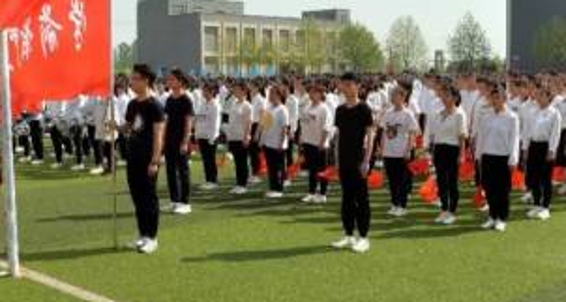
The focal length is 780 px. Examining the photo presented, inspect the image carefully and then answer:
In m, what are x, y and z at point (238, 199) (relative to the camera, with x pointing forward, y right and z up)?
(12.47, -0.72, -0.77)

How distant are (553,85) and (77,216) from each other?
7.90m

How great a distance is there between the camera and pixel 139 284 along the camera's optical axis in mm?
7320

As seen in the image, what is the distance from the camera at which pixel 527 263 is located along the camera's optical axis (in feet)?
27.1

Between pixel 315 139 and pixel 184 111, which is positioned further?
pixel 315 139

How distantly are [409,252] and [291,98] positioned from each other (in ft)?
20.2

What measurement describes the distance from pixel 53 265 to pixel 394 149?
491cm

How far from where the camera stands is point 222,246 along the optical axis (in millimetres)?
8967

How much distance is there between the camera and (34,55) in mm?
8127

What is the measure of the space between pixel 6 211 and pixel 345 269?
11.4 feet

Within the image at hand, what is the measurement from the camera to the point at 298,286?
7.34 meters

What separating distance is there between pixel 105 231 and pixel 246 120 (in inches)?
162

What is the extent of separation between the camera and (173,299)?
22.5 ft

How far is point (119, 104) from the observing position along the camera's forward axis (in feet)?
52.7

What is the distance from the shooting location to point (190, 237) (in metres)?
9.49

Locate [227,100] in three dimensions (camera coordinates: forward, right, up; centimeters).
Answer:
(1816, -131, 119)

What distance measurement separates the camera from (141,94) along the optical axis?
8.65m

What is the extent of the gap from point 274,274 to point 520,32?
75.8m

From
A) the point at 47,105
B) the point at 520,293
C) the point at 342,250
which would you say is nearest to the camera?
the point at 520,293

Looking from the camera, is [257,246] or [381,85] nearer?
[257,246]

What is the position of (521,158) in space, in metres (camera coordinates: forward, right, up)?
(13.27, 3.90, -0.10)

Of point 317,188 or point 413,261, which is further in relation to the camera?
point 317,188

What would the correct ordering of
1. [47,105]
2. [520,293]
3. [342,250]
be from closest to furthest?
[520,293] → [342,250] → [47,105]
